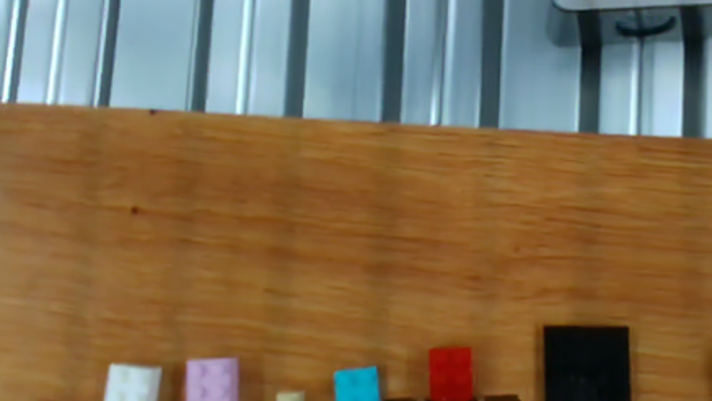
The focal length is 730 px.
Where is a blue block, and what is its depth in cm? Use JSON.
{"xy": [357, 392], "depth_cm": 28.0}
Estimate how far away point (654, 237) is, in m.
0.286
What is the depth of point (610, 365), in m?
0.278
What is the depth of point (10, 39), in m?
0.311
